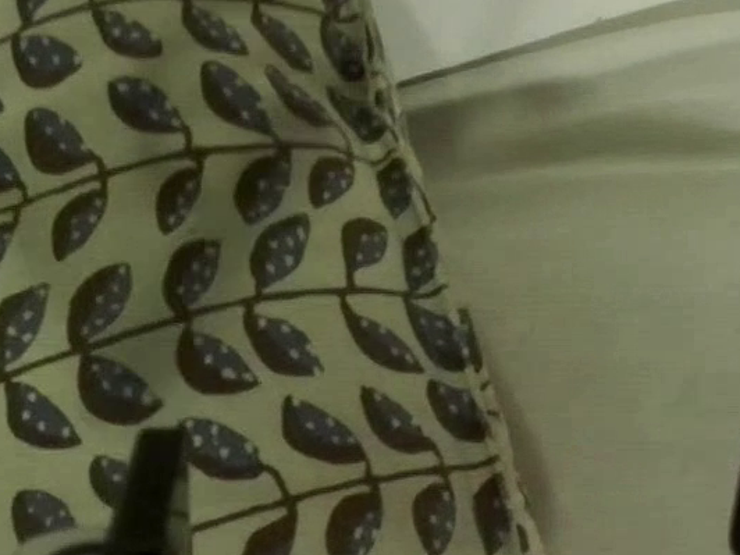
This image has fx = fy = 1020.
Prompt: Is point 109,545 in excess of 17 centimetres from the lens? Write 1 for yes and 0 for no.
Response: 0

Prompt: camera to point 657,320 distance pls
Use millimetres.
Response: 345 millimetres

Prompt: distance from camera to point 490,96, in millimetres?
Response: 450 millimetres

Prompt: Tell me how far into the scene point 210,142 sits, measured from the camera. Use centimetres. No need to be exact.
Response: 24 centimetres

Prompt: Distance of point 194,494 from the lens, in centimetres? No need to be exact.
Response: 21 centimetres

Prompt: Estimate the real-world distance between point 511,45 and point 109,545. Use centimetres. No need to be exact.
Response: 39 centimetres

